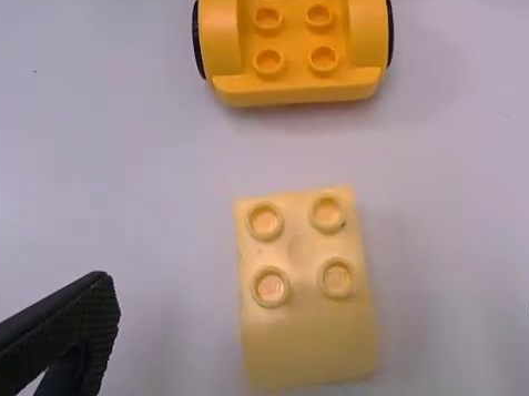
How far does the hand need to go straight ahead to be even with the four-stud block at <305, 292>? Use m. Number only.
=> 0.008
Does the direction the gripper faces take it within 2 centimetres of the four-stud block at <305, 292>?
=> Yep
